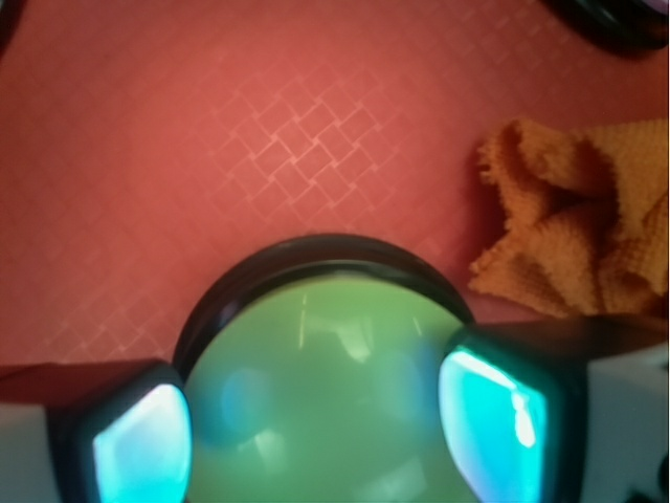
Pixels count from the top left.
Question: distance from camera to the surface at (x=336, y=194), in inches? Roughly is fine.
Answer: 4

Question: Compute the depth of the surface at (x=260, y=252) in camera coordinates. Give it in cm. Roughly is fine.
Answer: 9

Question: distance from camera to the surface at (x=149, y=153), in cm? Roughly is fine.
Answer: 9

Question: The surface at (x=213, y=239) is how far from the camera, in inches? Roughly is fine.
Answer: 4

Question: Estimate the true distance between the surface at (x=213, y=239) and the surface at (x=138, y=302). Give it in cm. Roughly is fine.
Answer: 3

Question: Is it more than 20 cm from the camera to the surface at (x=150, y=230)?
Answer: no

